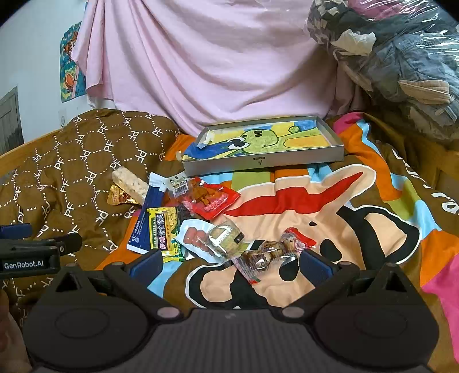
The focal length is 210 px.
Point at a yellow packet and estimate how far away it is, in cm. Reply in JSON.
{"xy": [163, 222], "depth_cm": 35.9}
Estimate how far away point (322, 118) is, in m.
0.565
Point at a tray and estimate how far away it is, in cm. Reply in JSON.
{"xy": [289, 140], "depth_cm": 52.4}
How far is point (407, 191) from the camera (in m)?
0.258
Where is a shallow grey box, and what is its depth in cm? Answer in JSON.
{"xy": [332, 153], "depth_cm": 38.9}
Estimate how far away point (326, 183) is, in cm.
39.3
